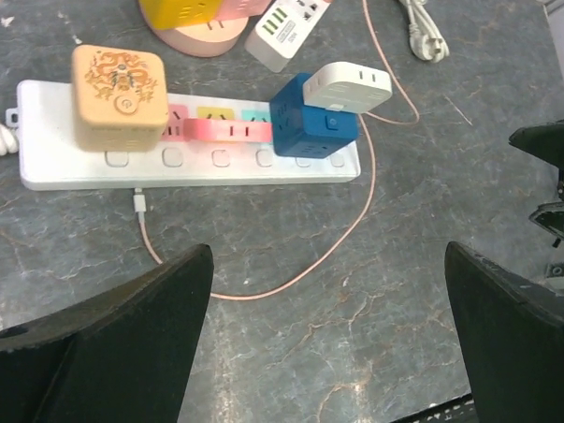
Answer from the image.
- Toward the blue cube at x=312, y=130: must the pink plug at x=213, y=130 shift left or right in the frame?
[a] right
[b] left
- [a]
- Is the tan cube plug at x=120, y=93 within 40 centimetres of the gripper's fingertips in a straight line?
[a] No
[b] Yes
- [b]
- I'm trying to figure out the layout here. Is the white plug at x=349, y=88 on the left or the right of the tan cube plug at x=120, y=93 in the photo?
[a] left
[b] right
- [b]
